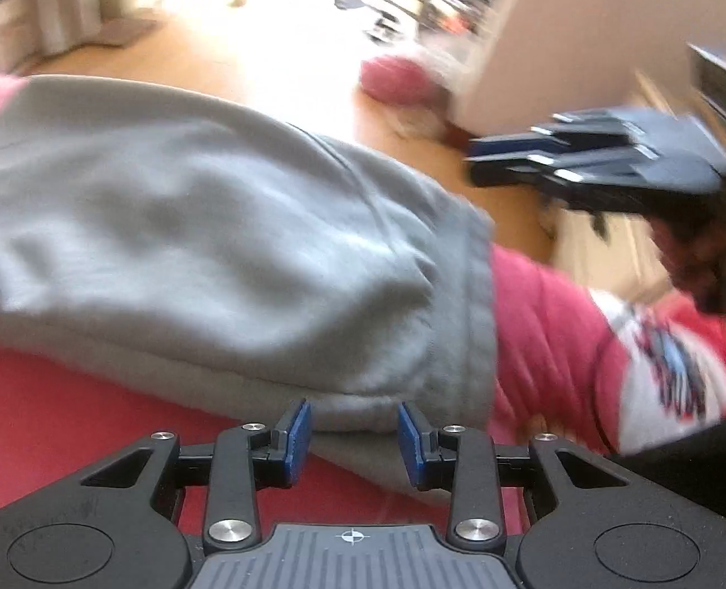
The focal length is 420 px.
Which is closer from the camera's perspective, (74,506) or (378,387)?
(74,506)

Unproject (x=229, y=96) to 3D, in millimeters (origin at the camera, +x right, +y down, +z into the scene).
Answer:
(-413, -626, 1165)

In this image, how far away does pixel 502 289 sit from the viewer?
352 millimetres

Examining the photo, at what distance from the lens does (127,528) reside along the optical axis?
6.0 cm

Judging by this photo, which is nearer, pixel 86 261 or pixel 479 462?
pixel 479 462

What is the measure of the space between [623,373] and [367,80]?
4.296 ft

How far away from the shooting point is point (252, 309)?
223 millimetres

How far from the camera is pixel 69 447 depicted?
0.607ft

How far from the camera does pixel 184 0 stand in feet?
5.089

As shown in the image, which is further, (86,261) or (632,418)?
(632,418)

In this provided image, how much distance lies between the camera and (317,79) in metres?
1.320

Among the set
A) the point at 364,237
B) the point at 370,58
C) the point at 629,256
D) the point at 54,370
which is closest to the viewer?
the point at 54,370

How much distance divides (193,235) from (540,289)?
0.992ft

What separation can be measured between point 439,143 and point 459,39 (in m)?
0.407

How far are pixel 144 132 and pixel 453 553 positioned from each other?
0.342 m

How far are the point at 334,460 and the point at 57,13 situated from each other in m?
1.820

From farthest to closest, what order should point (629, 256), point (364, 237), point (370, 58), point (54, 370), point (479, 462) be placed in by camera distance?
point (370, 58) → point (629, 256) → point (364, 237) → point (54, 370) → point (479, 462)

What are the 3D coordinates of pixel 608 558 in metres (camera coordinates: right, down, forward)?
(0.042, 0.044, 0.051)

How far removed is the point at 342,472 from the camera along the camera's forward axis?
8.97 inches

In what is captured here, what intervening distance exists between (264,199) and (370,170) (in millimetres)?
96

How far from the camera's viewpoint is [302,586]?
5.3 centimetres

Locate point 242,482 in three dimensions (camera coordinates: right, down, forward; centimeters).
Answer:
(-2.5, 3.9, 7.9)

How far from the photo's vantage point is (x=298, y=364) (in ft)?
0.698
